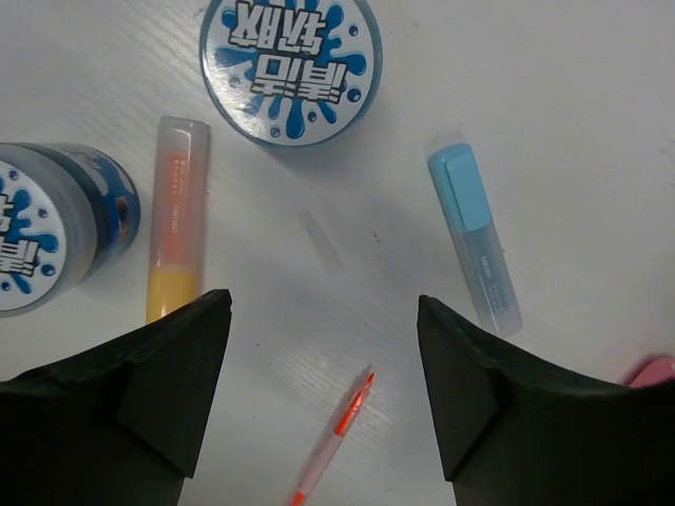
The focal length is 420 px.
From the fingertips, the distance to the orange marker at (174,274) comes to 3.9 in.
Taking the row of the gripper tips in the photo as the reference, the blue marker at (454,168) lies above it.
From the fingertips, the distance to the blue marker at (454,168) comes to 4.4 in.
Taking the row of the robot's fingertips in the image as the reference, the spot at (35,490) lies below it.
